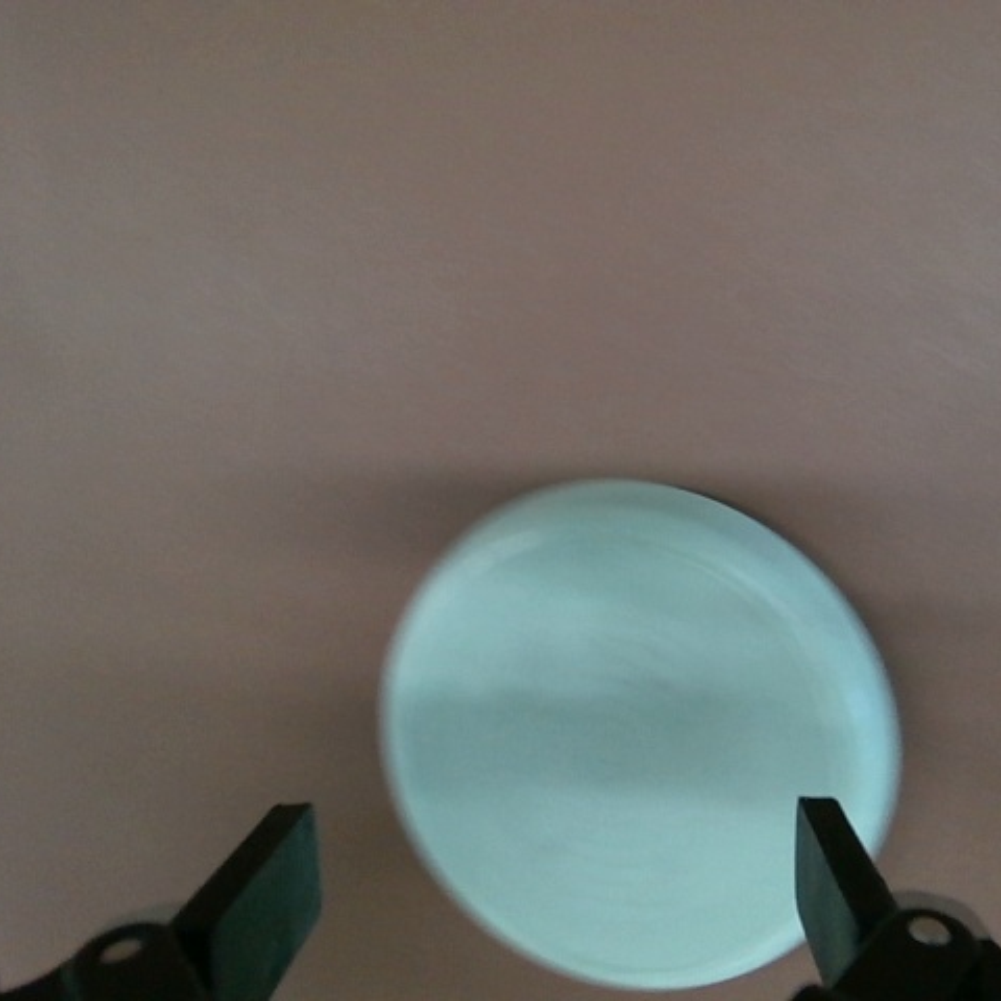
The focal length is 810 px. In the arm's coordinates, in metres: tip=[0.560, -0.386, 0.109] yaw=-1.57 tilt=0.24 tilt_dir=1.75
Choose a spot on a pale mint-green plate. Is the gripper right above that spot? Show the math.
Pale mint-green plate: pixel (626, 676)
Spot straight below the gripper: (657, 655)
Gap right in the picture ≈ -0.011 m
Gap up in the picture ≈ -0.008 m
Picture right, in the arm's axes = (cos(yaw), sin(yaw)) = (cos(-1.57), sin(-1.57)) = (0.001, -1.000)
Picture up, in the arm's axes = (-sin(yaw), cos(yaw)) = (1.000, 0.001)
Move = gap right × picture right + gap up × picture up = -0.011 × (0.001, -1.000) + (-0.008) × (1.000, 0.001) = (-0.008, 0.011) m
Goal = tip + move = (0.560, -0.386) + (-0.008, 0.011) = (0.552, -0.375) m
Distance to move = √((-0.008)² + 0.011²) = 0.014 m
Lined up (within 0.02 m)? 0.014 < 0.02, so yes
